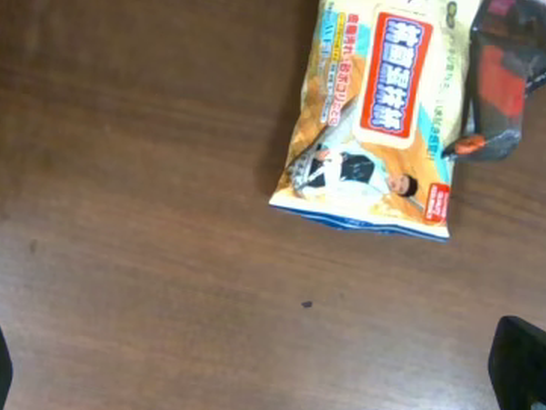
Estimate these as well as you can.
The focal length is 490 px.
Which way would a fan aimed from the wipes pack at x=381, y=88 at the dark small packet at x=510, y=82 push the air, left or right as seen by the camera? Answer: right
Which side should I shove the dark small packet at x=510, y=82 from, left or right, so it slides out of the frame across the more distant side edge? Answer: right
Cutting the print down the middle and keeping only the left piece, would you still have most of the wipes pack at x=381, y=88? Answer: no
